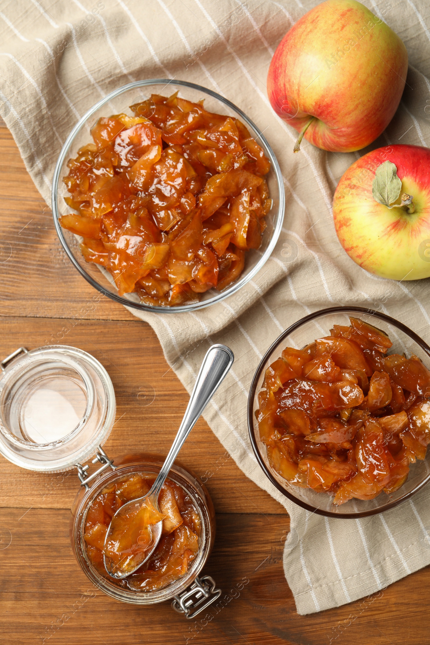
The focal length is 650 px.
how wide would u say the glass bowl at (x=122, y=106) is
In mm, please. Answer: Approx. 130 mm
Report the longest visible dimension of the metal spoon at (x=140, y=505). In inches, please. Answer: Approx. 5.4 in
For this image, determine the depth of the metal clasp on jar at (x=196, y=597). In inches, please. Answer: Approx. 14.4 in
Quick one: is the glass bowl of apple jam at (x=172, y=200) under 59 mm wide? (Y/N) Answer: N
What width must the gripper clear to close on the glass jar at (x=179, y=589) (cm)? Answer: Approx. 7.9 cm
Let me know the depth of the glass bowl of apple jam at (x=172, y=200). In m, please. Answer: Approx. 0.345 m
